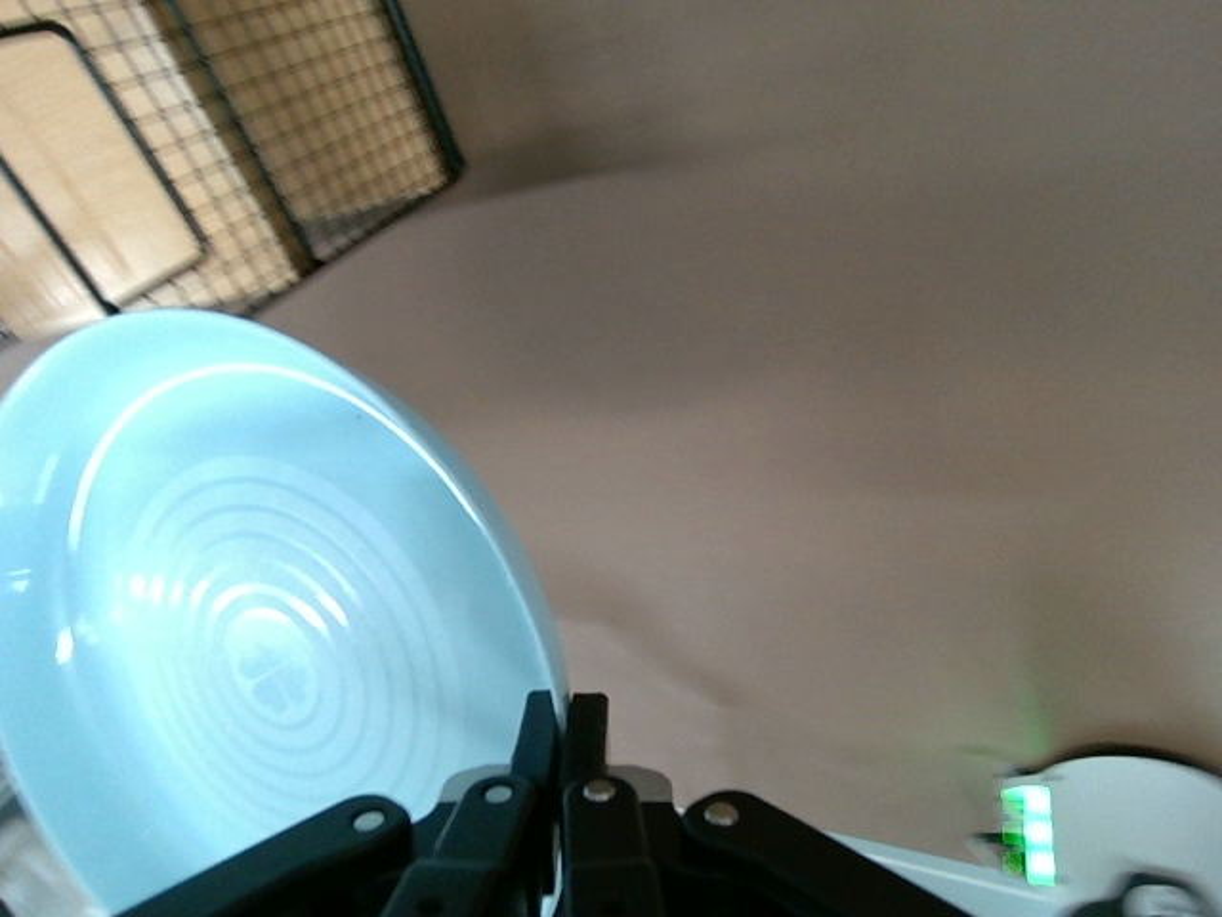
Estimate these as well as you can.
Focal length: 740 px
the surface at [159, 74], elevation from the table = 15.8 centimetres
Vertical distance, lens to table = 41.0 centimetres
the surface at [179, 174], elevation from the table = 15.9 centimetres
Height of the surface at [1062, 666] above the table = 0.0 centimetres
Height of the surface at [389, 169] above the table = 6.4 centimetres
